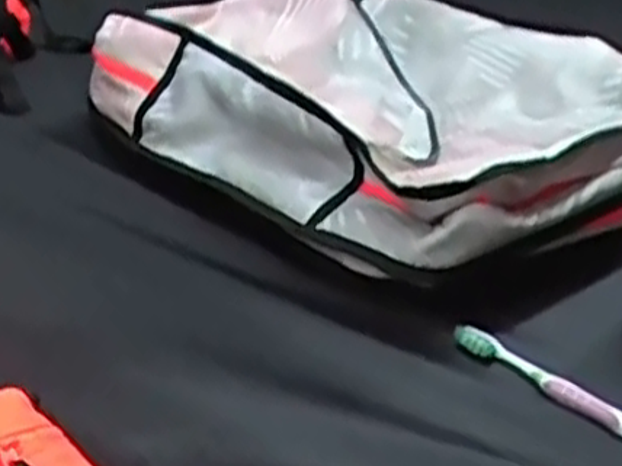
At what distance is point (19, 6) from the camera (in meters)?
1.16

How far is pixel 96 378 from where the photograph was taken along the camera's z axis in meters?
0.64

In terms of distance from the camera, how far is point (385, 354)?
646 millimetres

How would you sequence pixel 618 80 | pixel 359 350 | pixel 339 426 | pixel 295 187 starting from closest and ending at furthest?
1. pixel 339 426
2. pixel 359 350
3. pixel 295 187
4. pixel 618 80

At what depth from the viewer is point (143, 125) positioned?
0.87m

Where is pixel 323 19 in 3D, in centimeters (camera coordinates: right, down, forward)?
(1.3, -22.6, 99.1)

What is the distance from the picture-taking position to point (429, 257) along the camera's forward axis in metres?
0.65

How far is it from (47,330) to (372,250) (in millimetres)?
249

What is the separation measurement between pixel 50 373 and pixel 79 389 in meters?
0.04

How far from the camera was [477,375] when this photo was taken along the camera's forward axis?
63.7 cm

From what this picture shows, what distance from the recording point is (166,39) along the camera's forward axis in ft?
2.84

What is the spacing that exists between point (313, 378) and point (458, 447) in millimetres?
103

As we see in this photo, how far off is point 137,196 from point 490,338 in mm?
351

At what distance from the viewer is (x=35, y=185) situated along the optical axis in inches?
33.26

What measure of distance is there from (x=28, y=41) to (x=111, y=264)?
52.5 centimetres

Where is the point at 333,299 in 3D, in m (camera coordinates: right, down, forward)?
(0.017, 0.050, 0.705)

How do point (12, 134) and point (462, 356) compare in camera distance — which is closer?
point (462, 356)

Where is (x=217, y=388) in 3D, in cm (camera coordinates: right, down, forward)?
(-6.2, 10.2, 61.6)

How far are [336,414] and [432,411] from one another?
61 millimetres

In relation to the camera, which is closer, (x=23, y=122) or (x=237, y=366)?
(x=237, y=366)

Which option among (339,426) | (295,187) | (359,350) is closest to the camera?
(339,426)

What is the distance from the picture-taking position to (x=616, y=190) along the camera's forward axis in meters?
0.78

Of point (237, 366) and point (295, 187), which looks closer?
point (237, 366)
